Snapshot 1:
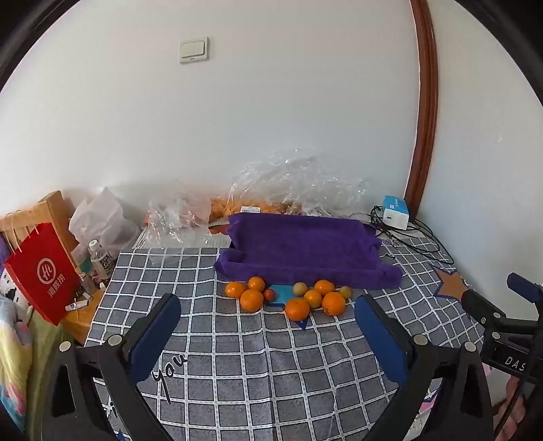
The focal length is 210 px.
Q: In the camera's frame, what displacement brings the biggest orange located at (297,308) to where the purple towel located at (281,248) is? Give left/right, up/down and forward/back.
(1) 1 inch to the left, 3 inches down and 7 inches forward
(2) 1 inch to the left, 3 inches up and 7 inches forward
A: (2) 1 inch to the left, 3 inches up and 7 inches forward
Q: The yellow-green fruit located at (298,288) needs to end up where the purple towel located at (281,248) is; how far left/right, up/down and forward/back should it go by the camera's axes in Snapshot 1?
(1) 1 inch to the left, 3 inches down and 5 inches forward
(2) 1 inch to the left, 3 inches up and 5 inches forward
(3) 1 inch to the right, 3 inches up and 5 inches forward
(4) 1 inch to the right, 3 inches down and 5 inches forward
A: (2) 1 inch to the left, 3 inches up and 5 inches forward
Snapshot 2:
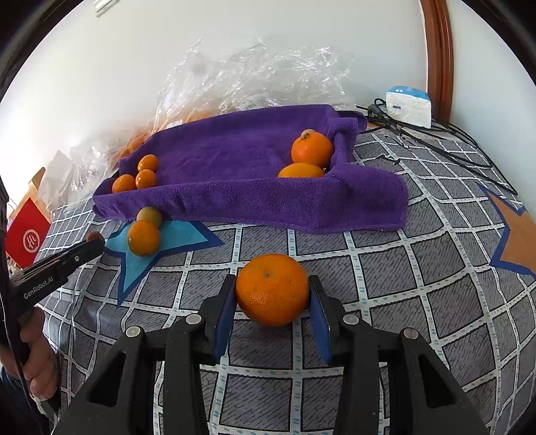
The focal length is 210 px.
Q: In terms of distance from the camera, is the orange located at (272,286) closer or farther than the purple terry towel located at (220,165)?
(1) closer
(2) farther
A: (1) closer
